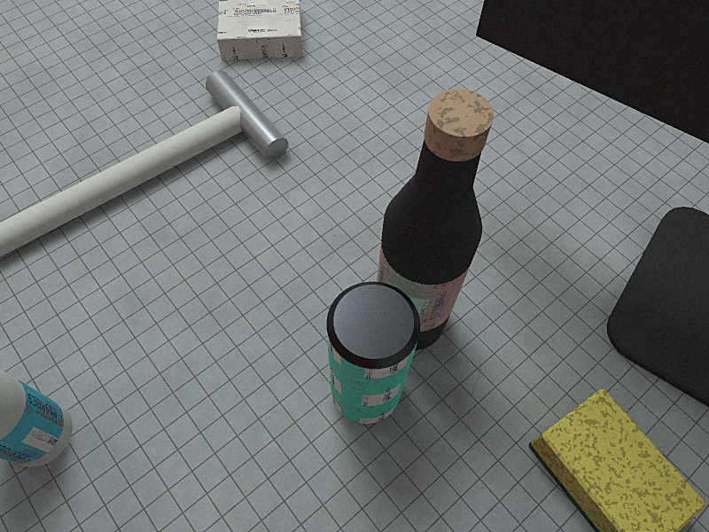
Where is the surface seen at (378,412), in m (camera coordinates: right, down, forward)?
(0.017, 0.102, 0.387)

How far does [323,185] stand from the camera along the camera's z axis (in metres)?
0.52

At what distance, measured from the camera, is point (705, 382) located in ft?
1.39

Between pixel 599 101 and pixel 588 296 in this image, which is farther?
pixel 599 101

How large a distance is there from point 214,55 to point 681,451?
570 mm

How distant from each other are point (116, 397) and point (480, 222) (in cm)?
29.8

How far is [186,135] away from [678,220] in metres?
0.45

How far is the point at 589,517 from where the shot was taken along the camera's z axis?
378 millimetres

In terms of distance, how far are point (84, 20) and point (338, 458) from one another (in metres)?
0.56

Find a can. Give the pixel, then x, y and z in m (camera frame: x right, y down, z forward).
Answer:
[370, 349], at (0.009, 0.045, 0.302)

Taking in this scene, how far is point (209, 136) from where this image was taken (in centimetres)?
52.2

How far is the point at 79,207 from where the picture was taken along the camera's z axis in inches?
19.08

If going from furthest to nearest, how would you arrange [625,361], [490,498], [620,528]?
[625,361] → [490,498] → [620,528]

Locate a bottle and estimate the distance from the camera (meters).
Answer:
(438, 212), 0.298 meters

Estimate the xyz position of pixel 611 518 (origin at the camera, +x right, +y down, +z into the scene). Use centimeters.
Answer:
(16.3, 16.0, 35.4)

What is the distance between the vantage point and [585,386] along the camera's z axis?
43.2cm

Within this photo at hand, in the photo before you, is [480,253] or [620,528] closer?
[620,528]

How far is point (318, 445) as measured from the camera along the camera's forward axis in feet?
1.34

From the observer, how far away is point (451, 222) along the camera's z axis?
303mm
